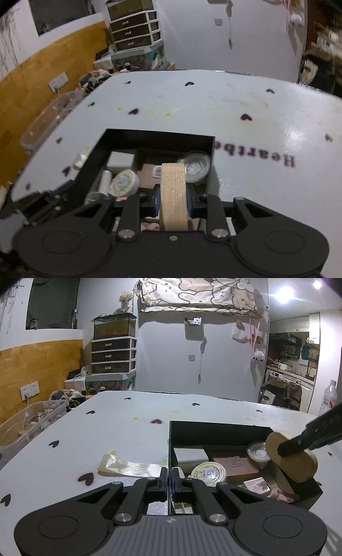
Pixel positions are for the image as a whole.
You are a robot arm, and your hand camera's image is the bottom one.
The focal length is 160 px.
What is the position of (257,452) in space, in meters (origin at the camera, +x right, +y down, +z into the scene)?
(0.156, 0.031, 0.257)

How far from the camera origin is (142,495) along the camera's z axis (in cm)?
8.0

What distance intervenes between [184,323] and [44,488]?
1.34 meters

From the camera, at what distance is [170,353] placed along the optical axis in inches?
47.57

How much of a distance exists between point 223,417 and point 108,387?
0.91m

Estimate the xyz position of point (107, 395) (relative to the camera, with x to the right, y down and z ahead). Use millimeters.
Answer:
(-262, -162, 611)

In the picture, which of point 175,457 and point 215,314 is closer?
point 175,457

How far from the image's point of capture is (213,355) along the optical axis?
1175 mm

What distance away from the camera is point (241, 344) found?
3.558 ft

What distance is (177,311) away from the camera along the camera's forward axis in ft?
3.29

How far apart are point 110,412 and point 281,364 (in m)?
3.10

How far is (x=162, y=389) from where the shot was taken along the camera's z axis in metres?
1.35

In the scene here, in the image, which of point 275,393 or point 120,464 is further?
point 275,393

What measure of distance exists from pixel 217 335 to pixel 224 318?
0.17m

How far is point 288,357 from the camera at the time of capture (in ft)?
7.83

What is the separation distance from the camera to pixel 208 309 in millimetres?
946

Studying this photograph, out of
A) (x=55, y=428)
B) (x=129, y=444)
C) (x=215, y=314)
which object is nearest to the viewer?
(x=129, y=444)

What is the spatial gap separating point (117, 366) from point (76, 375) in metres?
0.38

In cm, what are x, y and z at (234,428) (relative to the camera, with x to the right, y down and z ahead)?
(11.5, -1.1, 27.1)

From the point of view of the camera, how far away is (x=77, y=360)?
3.781ft

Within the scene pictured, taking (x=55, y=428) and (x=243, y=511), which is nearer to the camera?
(x=243, y=511)

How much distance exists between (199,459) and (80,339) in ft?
5.05

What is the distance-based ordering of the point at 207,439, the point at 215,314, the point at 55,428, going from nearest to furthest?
the point at 207,439
the point at 55,428
the point at 215,314
